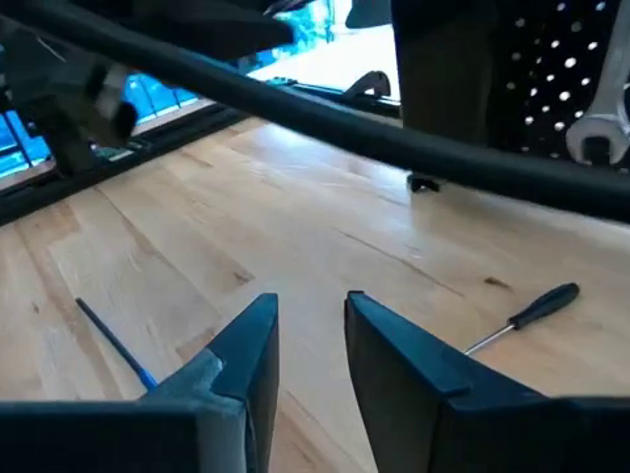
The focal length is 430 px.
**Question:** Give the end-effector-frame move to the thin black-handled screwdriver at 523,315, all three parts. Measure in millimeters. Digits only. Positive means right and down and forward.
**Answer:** +146, +85, +137

